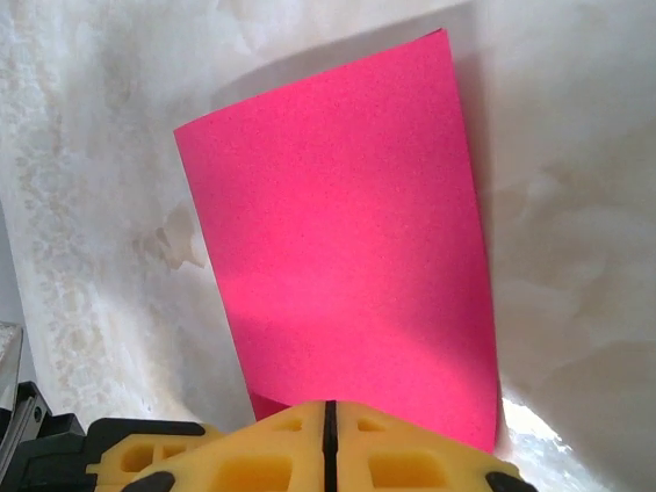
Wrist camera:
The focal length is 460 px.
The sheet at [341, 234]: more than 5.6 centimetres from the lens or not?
yes
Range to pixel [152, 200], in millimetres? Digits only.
216
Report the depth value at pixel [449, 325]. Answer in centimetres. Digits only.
10.1
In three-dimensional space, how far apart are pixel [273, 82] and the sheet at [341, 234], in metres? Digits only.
0.054
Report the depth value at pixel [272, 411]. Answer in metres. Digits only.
0.158
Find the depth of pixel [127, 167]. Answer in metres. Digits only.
0.234
